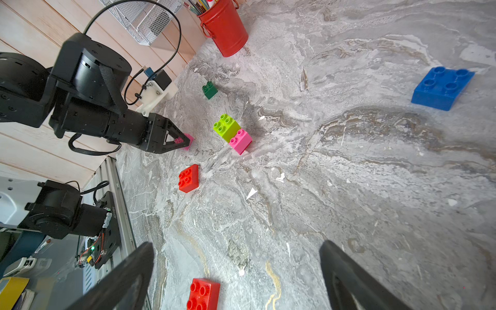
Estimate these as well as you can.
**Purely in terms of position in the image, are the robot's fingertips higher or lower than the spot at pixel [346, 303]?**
Higher.

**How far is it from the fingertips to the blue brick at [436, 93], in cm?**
Approx. 24.5 cm.

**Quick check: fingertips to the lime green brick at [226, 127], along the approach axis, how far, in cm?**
Approx. 19.9 cm.

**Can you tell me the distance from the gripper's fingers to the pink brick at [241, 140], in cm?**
Approx. 19.3 cm.

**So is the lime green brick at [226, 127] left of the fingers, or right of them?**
Left.

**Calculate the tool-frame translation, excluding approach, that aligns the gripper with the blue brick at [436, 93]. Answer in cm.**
Right: 20.3 cm / up: 5.9 cm.

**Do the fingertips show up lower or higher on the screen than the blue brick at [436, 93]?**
Lower.

